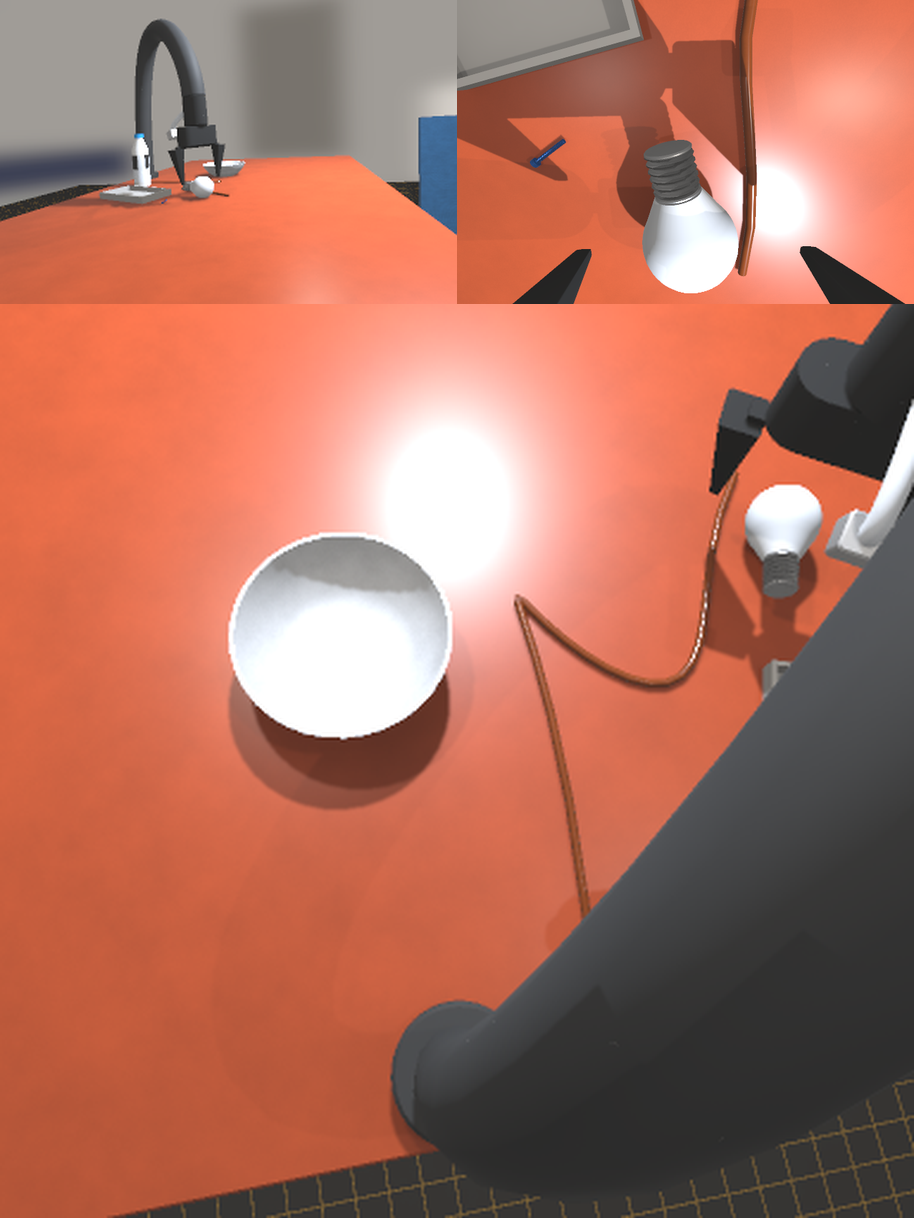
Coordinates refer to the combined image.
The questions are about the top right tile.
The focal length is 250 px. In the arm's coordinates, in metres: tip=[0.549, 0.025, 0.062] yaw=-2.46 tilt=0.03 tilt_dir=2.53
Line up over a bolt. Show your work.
Bolt: pixel (538, 161)
Spot straight below the gripper: (689, 208)
Offset right in the picture ~ -0.093 m
Offset up in the picture ~ 0.038 m
Picture right, in the arm's axes = (cos(yaw), sin(yaw)) = (cos(-2.46), sin(-2.46)) = (-0.777, -0.630)
Picture up, in the arm's axes = (-sin(yaw), cos(yaw)) = (0.630, -0.777)
Move = offset right * picture right + offset up * picture up = -0.093 * (-0.777, -0.630) + 0.038 * (0.630, -0.777) = (0.096, 0.029) m
New position = tip + move = (0.549, 0.025) + (0.096, 0.029) = (0.645, 0.054) m
Length of the move = sqrt(0.096**2 + 0.029**2) = 0.100 m
Lined up before the move (within 0.02 m)? 0.100 >= 0.02, so no
